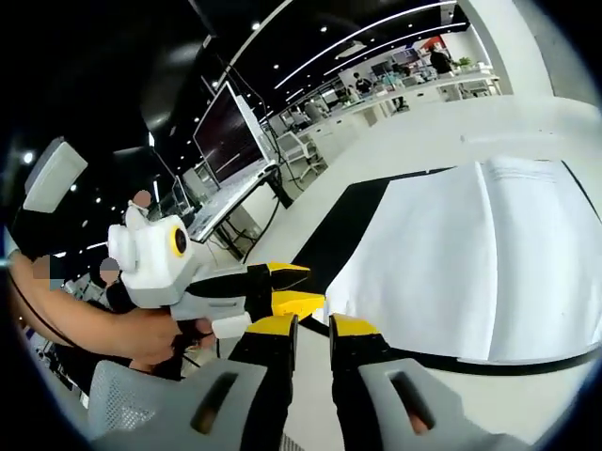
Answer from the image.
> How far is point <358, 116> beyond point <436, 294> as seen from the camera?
About 223.5 cm
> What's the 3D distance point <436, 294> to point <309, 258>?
About 20.2 cm
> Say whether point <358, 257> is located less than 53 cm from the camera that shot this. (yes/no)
Yes
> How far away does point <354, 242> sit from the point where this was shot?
About 28.3 cm
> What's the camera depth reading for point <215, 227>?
About 38.1 cm
